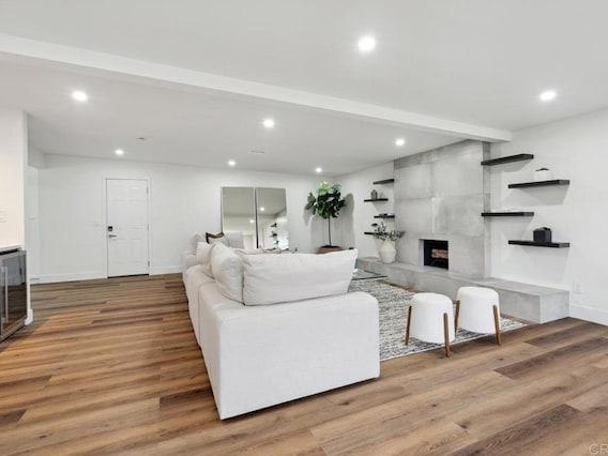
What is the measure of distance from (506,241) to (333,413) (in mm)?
3833

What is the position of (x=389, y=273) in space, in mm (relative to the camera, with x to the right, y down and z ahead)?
(1567, 842, 5678)

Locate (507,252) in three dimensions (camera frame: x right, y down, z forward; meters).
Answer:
(2.90, 0.34, 4.41)

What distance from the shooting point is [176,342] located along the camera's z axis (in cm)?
294

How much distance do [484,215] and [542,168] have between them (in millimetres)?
890

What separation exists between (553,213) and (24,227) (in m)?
6.21

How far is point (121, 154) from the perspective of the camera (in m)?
5.66

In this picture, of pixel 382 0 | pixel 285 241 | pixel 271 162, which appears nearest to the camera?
pixel 382 0

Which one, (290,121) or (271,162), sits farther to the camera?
(271,162)

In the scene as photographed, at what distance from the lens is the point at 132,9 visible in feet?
5.85

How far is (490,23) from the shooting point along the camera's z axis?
1.95m

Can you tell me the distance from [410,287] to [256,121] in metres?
3.59

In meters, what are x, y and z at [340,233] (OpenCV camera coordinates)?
(1.00, 0.16, 8.39)

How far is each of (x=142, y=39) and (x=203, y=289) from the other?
185 cm

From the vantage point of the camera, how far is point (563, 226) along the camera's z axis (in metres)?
3.78

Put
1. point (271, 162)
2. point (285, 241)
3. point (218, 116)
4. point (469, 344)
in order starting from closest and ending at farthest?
point (469, 344) → point (218, 116) → point (271, 162) → point (285, 241)

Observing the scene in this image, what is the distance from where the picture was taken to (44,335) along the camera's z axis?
122 inches

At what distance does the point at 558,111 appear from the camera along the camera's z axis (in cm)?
354

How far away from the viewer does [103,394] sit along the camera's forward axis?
206cm

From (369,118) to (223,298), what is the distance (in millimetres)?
2450

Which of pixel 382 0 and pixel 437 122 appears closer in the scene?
pixel 382 0

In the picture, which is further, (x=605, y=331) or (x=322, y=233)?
(x=322, y=233)

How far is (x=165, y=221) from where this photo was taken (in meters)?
6.60
